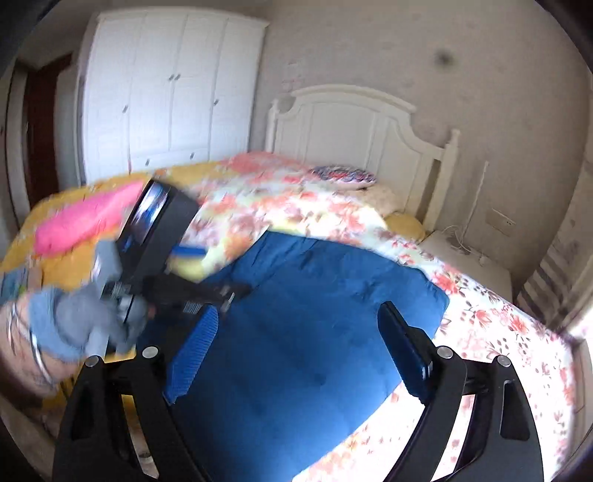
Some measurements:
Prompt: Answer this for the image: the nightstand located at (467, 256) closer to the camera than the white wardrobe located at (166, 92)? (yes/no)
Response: Yes

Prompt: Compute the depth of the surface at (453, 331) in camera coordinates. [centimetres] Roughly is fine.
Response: 32

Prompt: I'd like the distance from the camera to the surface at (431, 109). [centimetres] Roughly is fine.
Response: 92

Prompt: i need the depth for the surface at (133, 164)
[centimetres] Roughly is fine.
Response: 152

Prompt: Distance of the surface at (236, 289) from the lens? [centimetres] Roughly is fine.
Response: 24

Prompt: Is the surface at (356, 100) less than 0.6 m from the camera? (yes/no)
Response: No

